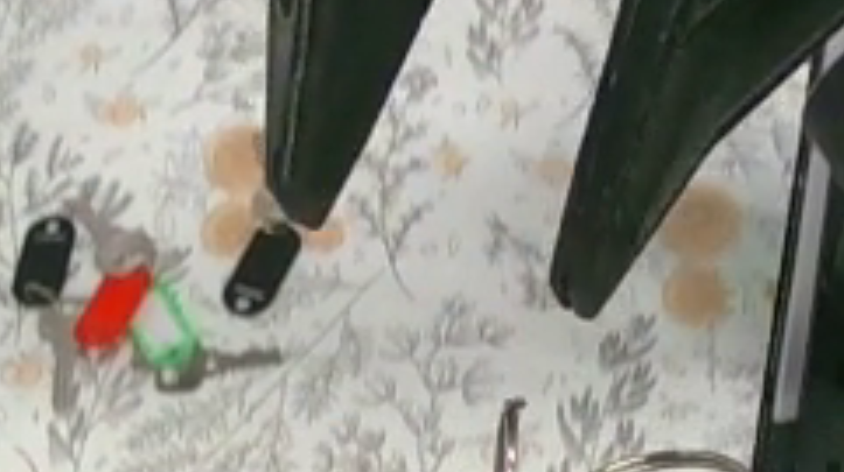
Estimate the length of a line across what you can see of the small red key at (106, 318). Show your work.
True size ≈ 4.1 cm
Edges: (87, 352), (134, 270)
Size in the image = sqrt((134 - 87)^2 + (352 - 270)^2) = 95 px
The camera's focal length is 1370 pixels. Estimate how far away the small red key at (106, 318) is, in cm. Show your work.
Depth = focal length * true size / size in the image = 1370 * 4.1 / 95 = 59.1 cm
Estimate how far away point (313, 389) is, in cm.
55.7
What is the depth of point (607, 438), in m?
0.55
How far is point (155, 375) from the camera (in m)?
0.56
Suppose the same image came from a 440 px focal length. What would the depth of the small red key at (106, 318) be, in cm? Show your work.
Depth = focal length * true size / size in the image = 440 * 4.1 / 95 = 19.0 cm
